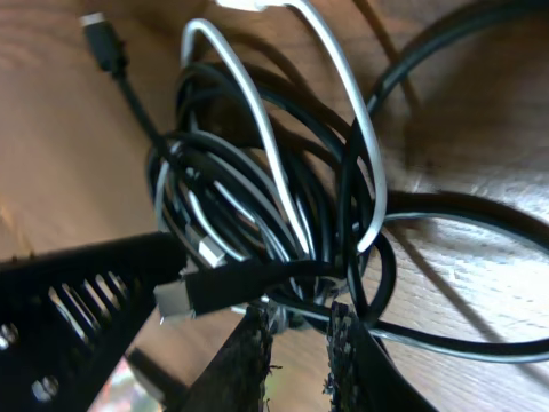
What's the depth to the spot at <14, 374>?
[A] 47 cm
[B] 11 cm
[C] 23 cm
Answer: B
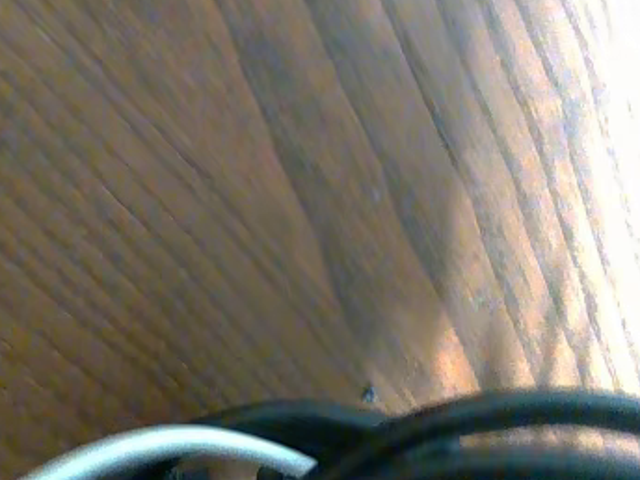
What's the depth to the spot at <493, 38>?
[A] 13 cm
[B] 7 cm
Answer: A
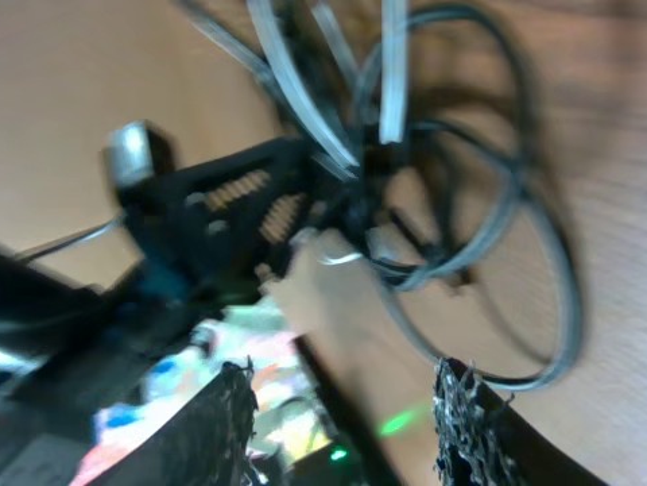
What's the depth to the spot at <185, 257>?
[A] 23 cm
[B] 10 cm
[C] 15 cm
Answer: A
